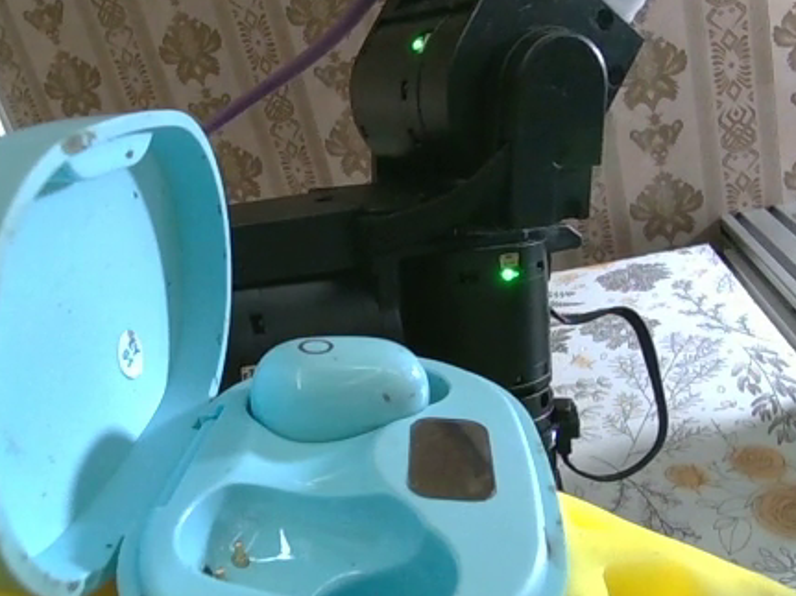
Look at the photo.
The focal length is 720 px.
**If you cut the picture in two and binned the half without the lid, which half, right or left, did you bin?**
right

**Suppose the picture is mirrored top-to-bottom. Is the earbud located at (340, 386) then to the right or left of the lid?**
right

